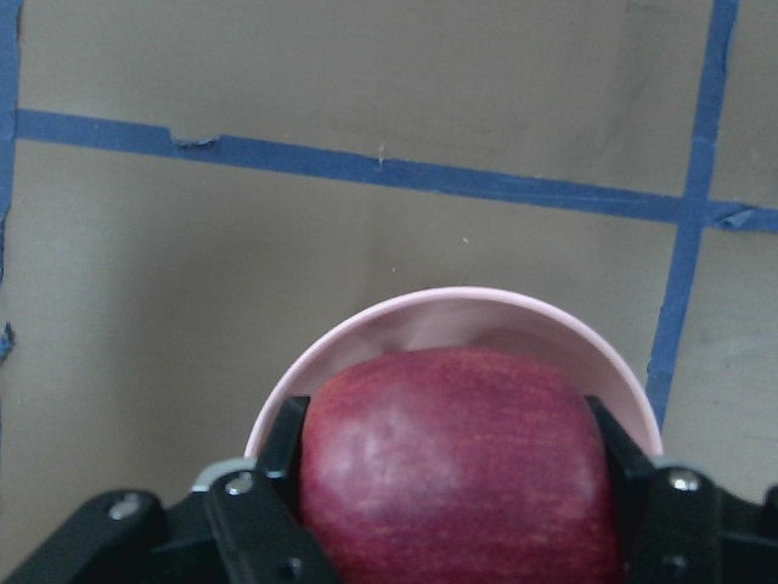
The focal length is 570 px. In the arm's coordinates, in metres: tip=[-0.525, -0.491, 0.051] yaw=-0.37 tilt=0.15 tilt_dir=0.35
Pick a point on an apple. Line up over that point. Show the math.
Apple: at (455, 469)
Going straight down, the gripper lands at: (439, 428)
Offset right in the image ≈ -0.005 m (measured in the arm's xy plane; from this camera angle, the point appears right of the landing spot)
Offset up in the image ≈ 0.009 m (measured in the arm's xy plane; from this camera angle, the point appears below the landing spot)
Image right, in the arm's axes = (cos(yaw), sin(yaw)) = (cos(-0.37), sin(-0.37)) = (0.932, -0.362)
Image up, in the arm's axes = (-sin(yaw), cos(yaw)) = (0.362, 0.932)
Move = offset right × image right + offset up × image up = -0.005 × (0.932, -0.362) + 0.009 × (0.362, 0.932) = (-0.001, 0.010) m
Target = tip + move = (-0.525, -0.491) + (-0.001, 0.010) = (-0.526, -0.481) m
Distance to move = √((-0.001)² + 0.010²) = 0.010 m
Already lined up (within 0.02 m)? 0.010 < 0.02, so yes
